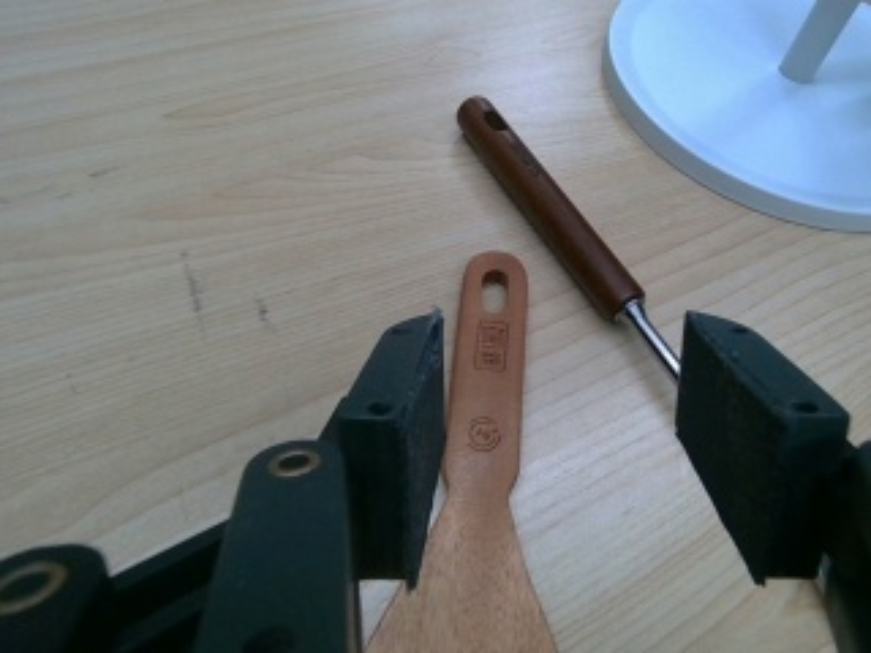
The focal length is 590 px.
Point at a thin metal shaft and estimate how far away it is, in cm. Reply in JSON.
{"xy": [635, 308], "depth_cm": 21.9}
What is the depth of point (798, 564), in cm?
7.6
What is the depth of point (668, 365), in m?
0.210
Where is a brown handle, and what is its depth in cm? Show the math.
Location: (602, 278)
Edges: (528, 219), (562, 191)
Span in pixels = sqrt((562 - 528)^2 + (219 - 191)^2) = 44 px
Physical span: about 1.8 cm
Depth = focal length * physical span / span in pixels = 590 * 1.8 / 44 = 24.1 cm
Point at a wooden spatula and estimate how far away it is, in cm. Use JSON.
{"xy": [469, 610], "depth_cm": 16.6}
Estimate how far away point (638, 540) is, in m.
0.188
